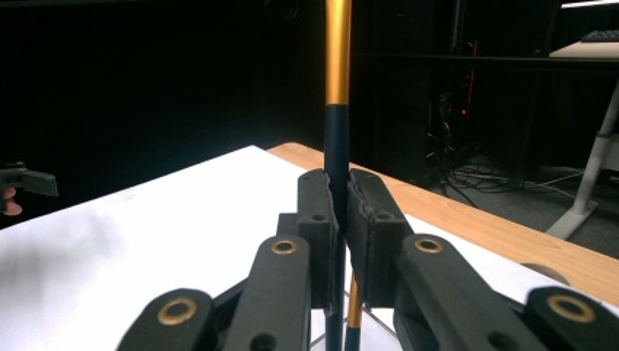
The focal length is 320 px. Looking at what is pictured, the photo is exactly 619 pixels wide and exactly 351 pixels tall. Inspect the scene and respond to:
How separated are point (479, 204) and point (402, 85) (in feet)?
2.265

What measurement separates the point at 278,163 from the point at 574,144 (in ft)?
5.703

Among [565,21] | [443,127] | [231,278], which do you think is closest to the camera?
[231,278]

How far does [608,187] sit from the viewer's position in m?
1.558

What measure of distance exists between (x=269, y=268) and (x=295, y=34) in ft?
4.829

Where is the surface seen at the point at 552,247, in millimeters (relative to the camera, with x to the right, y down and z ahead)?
(279, 83, 361)

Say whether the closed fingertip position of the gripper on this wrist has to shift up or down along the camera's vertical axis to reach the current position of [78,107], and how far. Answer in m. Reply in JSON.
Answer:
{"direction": "up", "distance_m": 0.216}

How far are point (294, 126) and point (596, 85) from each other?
1.411 meters

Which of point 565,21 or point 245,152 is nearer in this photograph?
point 245,152

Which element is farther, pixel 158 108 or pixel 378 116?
pixel 378 116

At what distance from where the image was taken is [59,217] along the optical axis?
491mm

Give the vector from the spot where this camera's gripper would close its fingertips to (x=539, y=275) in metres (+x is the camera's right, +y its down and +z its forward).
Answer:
(0.212, 0.090, 0.190)

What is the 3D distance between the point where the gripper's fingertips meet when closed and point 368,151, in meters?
1.600

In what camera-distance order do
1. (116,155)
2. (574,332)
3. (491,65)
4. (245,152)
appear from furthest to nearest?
(116,155)
(491,65)
(245,152)
(574,332)

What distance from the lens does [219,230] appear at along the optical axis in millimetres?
423

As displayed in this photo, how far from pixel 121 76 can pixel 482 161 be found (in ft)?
6.282

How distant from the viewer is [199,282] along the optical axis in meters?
0.338

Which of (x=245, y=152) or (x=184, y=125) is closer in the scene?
(x=245, y=152)

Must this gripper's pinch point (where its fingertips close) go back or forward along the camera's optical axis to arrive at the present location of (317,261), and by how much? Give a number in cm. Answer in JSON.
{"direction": "back", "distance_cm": 3.7}

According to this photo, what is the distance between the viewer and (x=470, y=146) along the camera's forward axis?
1.947 metres

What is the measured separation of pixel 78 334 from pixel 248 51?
46.09 inches

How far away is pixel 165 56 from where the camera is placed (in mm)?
1087

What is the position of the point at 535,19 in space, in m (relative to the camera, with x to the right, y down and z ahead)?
(0.919, -0.632, 1.280)

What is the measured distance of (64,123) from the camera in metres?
0.962

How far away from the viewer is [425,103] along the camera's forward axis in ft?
4.830

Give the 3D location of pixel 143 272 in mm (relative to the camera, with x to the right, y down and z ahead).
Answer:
(-189, 111, 361)

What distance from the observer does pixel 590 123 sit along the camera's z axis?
1528 millimetres
